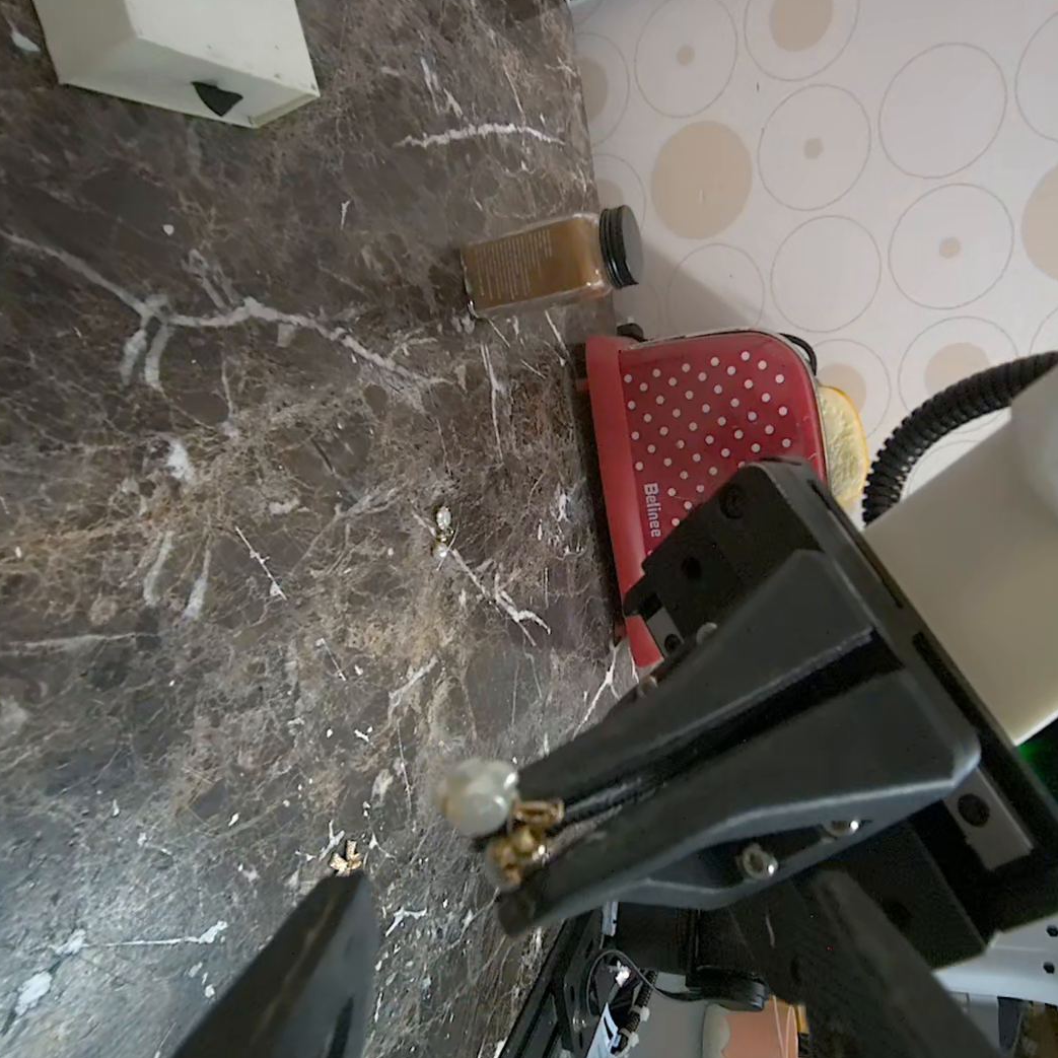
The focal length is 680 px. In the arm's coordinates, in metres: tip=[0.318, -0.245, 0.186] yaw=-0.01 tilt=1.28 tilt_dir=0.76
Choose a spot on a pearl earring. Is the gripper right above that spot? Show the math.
Pearl earring: at (481, 796)
Where the gripper would land: (570, 904)
Offset right in the image ≈ -0.011 m
Offset up in the image ≈ 0.015 m
Image right, in the arm's axes = (cos(yaw), sin(yaw)) = (cos(-0.01), sin(-0.01)) = (1.000, -0.010)
Image up, in the arm's axes = (-sin(yaw), cos(yaw)) = (0.010, 1.000)
Move = offset right × image right + offset up × image up = -0.011 × (1.000, -0.010) + 0.015 × (0.010, 1.000) = (-0.011, 0.015) m
Target = tip + move = (0.318, -0.245) + (-0.011, 0.015) = (0.307, -0.230) m
Length of the move = √((-0.011)² + 0.015²) = 0.019 m
Lined up (within 0.02 m)? 0.019 < 0.02, so yes
